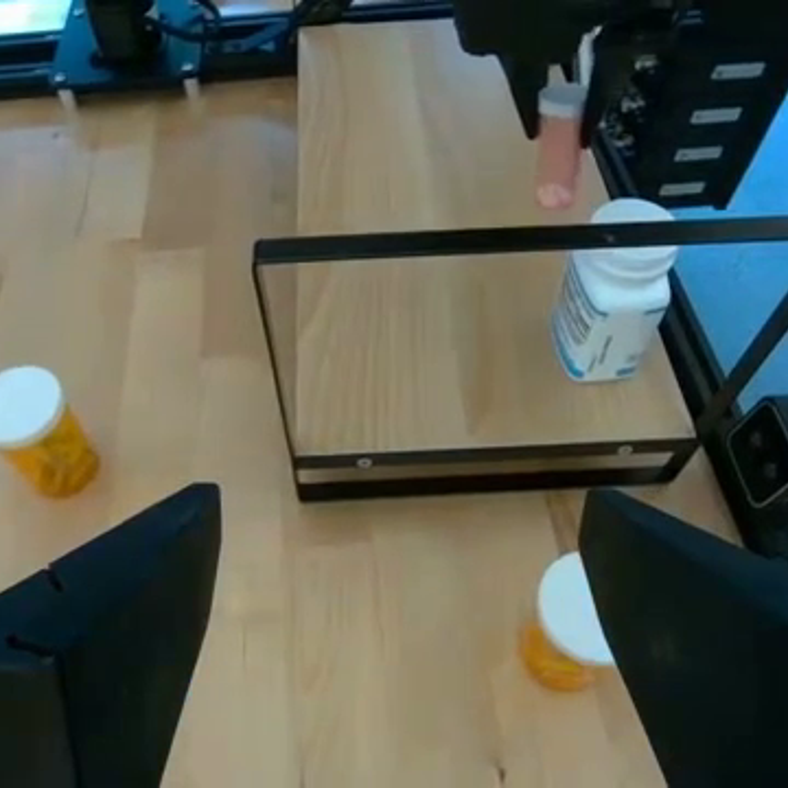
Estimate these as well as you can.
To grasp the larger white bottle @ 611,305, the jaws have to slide right.
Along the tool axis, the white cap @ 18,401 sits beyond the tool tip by 23.0 cm.
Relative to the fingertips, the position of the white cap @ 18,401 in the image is higher.
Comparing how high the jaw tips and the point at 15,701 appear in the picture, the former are higher.
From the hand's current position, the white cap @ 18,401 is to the left.
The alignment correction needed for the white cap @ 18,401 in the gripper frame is 16.9 cm left and 6.4 cm down.
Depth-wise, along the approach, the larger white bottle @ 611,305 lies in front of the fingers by 21.9 cm.
